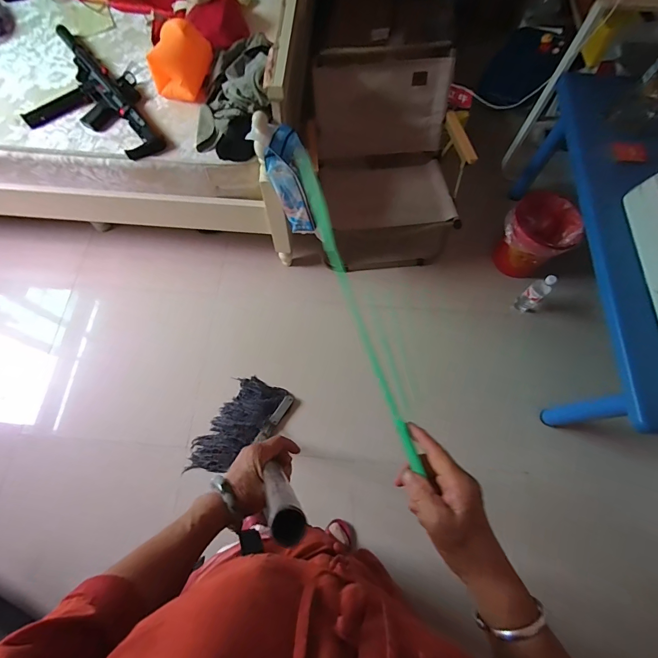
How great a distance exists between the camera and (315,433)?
4.336ft

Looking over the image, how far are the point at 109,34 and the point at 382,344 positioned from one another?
1.66m

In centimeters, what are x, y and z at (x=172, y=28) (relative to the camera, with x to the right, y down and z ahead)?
(-43.7, -83.9, 100.3)

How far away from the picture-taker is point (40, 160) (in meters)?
1.10

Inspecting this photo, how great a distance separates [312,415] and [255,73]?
111.8cm

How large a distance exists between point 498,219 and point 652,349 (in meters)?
0.88

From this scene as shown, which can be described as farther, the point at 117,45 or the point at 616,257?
the point at 117,45

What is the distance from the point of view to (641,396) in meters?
0.94

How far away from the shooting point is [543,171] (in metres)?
1.42

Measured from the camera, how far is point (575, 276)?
1.29m

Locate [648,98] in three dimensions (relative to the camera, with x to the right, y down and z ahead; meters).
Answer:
(0.939, -0.677, 1.055)

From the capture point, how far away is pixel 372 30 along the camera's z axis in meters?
1.58

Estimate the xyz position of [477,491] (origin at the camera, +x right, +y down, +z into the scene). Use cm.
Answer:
(14.2, 15.5, 34.3)

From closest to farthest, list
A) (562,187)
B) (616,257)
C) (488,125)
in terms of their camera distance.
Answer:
(616,257), (562,187), (488,125)

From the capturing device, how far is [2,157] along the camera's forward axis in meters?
1.08

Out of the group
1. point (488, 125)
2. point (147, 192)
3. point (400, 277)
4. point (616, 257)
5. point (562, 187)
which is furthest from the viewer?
point (400, 277)

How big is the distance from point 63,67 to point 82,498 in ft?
4.89

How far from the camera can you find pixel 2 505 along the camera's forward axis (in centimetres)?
120.7

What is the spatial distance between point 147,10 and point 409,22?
104.9cm

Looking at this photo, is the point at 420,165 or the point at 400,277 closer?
the point at 420,165

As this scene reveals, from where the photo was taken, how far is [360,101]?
3.973ft

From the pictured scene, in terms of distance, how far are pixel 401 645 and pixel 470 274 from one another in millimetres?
1616
